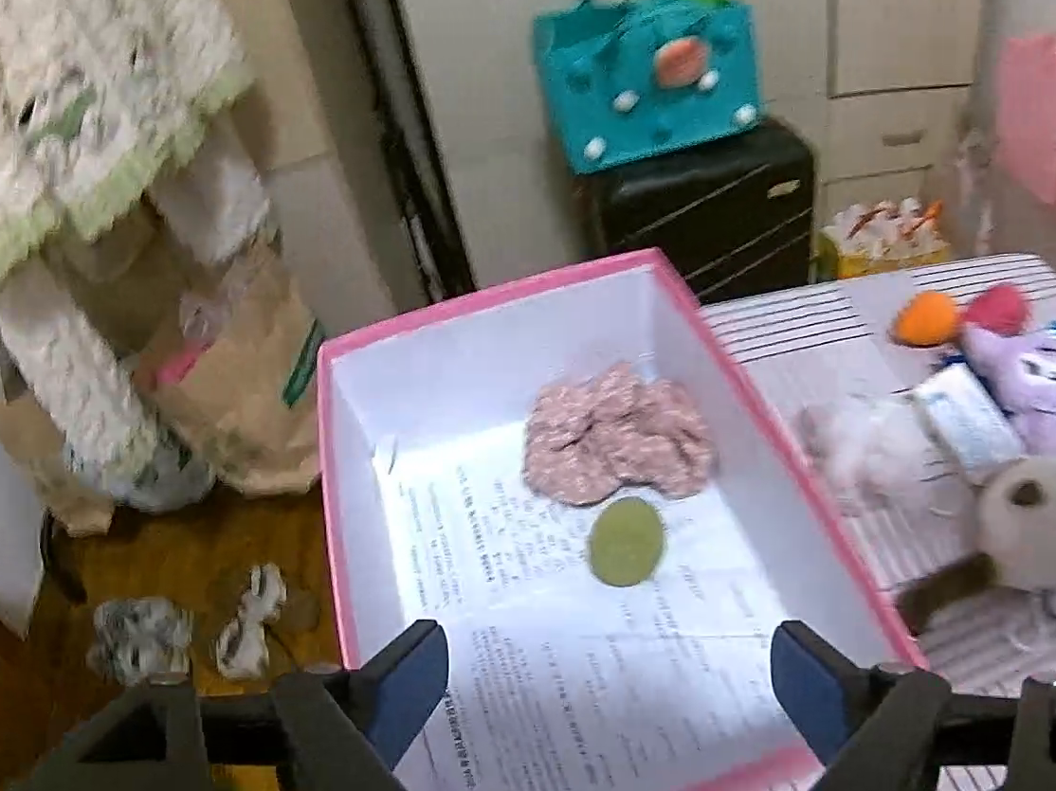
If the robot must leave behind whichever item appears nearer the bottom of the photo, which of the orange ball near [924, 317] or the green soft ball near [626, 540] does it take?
The orange ball.
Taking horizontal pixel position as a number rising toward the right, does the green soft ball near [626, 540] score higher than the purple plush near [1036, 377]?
No.
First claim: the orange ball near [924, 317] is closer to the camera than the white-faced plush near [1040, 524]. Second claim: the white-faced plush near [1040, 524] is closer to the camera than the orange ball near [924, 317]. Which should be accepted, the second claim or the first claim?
The second claim.
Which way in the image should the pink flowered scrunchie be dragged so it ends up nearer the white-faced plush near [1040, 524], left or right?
Right.
